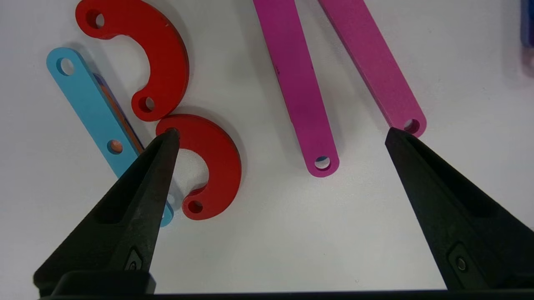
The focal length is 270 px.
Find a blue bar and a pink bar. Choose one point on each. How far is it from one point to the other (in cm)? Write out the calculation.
Blue bar: at (89, 103), depth ≈ 15.2 cm
Pink bar: at (371, 63), depth ≈ 14.4 cm
Difference in the image plane ≈ 15.8 cm
Depth difference = 15.2 − 14.4 = 0.8 cm
Total distance = √(difference in the image plane² + depth difference²) = √(15.8² + 0.8²) = 15.8 cm
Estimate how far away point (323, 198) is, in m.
0.178
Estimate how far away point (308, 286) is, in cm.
20.2
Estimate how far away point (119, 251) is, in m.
0.068
